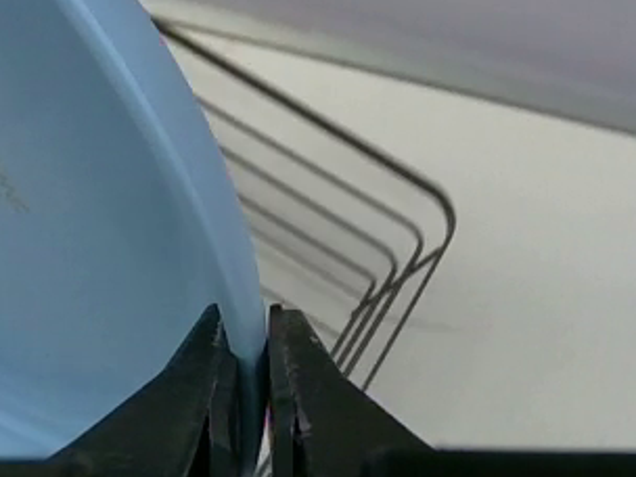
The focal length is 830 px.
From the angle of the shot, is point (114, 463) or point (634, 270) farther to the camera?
point (634, 270)

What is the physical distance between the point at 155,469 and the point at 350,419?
25mm

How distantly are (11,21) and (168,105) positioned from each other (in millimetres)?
48

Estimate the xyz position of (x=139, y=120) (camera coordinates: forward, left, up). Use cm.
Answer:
(11.1, 2.4, 1.6)

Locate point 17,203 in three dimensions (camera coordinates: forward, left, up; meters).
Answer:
(0.178, 0.067, 0.008)

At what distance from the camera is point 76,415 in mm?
219

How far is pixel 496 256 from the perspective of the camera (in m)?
0.563

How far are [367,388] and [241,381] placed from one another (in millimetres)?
375

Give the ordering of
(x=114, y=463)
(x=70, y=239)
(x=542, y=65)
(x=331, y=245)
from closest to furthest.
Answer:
1. (x=114, y=463)
2. (x=70, y=239)
3. (x=331, y=245)
4. (x=542, y=65)

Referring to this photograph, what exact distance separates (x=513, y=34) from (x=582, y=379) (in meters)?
0.243

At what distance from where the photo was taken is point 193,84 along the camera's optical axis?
56.8cm

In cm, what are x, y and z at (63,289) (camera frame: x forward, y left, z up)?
(19.0, 6.0, -1.2)

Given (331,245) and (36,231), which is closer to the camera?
(36,231)

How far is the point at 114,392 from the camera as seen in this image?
20.6 centimetres

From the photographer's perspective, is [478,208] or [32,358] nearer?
[32,358]

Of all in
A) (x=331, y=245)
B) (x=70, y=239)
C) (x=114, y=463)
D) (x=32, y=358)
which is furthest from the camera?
(x=331, y=245)

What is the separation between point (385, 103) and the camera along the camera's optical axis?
23.58 inches

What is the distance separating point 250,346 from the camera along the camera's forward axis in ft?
0.433

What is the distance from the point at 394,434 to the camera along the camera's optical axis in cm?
9.0

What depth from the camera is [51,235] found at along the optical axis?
180 millimetres

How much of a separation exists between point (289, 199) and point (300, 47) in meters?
0.133

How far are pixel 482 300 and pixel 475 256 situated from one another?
3.1 centimetres

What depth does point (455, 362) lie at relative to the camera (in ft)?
1.720
